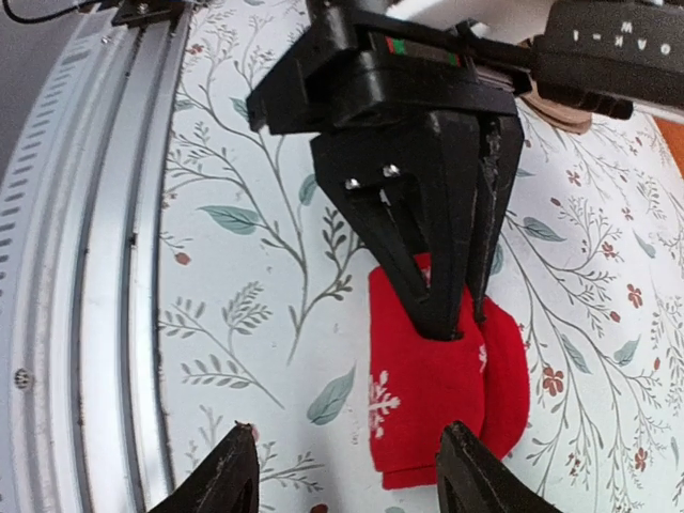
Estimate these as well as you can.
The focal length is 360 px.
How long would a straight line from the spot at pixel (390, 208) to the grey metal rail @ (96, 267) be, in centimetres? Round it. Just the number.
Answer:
15
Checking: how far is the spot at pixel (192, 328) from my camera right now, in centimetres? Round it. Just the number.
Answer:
15
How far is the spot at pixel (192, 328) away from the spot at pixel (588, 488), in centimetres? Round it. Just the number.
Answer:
21
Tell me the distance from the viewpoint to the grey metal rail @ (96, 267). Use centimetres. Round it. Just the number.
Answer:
16
